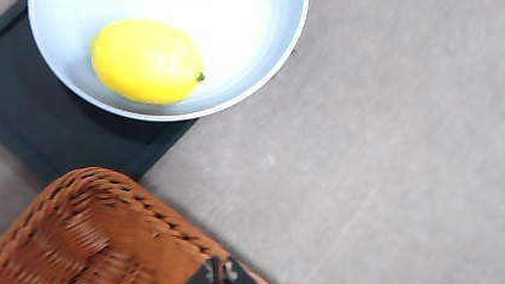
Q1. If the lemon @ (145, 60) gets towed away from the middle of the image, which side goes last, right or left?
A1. right

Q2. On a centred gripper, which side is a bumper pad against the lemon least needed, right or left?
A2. right

